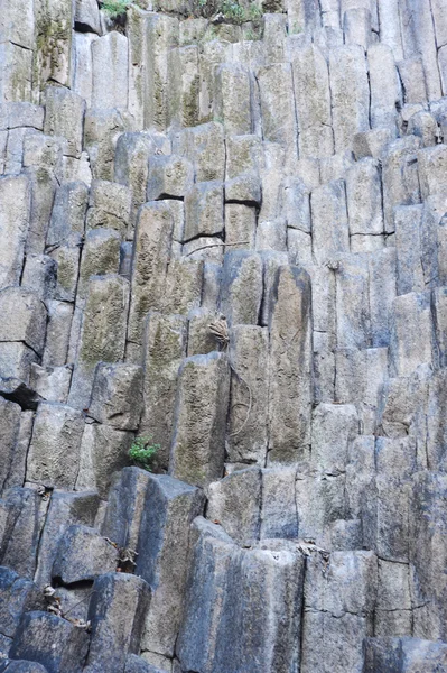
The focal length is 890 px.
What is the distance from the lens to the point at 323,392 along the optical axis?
12.8m

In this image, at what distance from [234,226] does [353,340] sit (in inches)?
119

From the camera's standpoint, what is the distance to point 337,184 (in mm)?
15391

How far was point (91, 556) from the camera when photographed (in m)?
10.3

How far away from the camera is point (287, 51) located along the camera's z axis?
61.7 feet

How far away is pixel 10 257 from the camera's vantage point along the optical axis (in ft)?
45.6

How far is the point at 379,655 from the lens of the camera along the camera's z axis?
8.91 meters

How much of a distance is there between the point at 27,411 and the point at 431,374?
5.27 m

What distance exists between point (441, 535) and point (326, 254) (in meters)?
6.41

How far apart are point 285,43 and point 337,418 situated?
33.5 feet

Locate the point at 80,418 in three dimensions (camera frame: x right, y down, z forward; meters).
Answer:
(-1.90, 1.09, 11.71)

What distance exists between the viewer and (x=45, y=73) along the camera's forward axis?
1786 centimetres

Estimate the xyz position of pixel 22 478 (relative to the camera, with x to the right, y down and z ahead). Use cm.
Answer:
(-254, 180, 1123)

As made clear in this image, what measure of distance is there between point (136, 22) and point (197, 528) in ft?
42.6

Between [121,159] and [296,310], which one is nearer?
[296,310]

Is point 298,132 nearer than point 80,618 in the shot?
No

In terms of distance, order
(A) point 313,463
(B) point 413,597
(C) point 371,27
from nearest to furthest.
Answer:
(B) point 413,597
(A) point 313,463
(C) point 371,27

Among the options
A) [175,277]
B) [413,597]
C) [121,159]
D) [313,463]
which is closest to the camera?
[413,597]

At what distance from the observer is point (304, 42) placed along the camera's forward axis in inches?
740

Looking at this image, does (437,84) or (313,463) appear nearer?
(313,463)

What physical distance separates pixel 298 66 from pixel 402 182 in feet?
14.3

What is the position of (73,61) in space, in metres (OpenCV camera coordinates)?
(-3.12, -5.72, 18.42)

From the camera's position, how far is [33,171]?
15.1m
